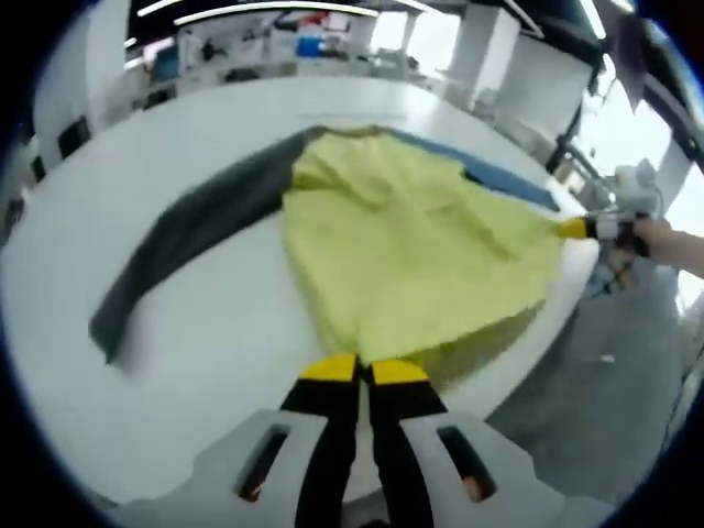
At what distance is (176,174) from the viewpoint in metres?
0.257

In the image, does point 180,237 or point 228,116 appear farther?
point 228,116

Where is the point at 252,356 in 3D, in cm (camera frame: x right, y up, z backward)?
(-7.9, -7.3, -14.6)

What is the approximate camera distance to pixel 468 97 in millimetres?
2950

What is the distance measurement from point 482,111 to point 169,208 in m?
4.034

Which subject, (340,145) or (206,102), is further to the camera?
(206,102)

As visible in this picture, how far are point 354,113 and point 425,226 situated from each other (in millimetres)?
406

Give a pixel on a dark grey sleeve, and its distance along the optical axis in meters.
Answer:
(188, 242), 0.183 meters

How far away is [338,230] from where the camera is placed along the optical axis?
22.3 cm

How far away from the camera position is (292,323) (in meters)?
0.168

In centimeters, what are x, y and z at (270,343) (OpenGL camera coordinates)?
(-6.8, -6.4, -15.6)

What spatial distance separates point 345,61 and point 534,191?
7.605 ft

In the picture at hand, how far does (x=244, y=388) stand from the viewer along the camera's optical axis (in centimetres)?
13.0

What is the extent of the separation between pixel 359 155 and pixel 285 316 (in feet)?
0.729

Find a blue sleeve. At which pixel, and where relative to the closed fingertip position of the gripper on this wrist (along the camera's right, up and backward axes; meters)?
(499, 178), offset (0.288, 0.211, -0.279)

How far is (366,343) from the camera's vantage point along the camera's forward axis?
4.92 inches

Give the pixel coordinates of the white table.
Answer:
[165,373]

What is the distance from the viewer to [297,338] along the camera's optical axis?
162 mm

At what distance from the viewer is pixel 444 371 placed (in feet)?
0.529
